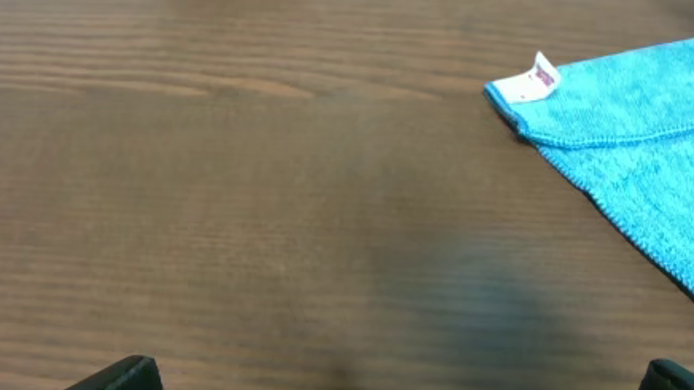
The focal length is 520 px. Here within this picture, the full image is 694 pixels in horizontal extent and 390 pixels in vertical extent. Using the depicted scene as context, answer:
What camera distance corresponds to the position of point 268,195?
264 millimetres

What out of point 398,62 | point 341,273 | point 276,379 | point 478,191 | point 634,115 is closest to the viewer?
point 276,379

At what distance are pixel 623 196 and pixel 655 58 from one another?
117mm

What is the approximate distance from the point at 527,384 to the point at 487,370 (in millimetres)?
16

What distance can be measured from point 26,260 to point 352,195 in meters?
0.153

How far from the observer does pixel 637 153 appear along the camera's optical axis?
10.49 inches

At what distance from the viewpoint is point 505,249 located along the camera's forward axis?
0.238 meters

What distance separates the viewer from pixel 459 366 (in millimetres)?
206

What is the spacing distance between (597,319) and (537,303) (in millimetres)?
27

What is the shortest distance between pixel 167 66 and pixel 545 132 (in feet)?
0.751

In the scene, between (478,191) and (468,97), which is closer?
(478,191)

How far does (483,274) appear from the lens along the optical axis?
0.230 m

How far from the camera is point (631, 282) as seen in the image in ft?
0.732

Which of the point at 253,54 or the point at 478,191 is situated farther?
the point at 253,54

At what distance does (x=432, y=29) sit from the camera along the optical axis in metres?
0.343

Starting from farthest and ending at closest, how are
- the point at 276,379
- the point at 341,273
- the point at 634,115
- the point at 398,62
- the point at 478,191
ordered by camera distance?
1. the point at 398,62
2. the point at 634,115
3. the point at 478,191
4. the point at 341,273
5. the point at 276,379

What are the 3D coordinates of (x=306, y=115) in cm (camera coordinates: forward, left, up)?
(29.7, 2.2, 4.5)

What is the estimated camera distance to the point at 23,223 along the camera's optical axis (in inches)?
10.29

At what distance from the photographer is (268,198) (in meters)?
0.263

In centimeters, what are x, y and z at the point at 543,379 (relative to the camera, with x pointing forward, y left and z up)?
(20.0, -7.9, -7.5)

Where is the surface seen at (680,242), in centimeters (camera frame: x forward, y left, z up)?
(23.2, -15.9, -2.3)

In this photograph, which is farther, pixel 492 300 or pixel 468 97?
pixel 468 97

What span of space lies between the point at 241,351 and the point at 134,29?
242 millimetres
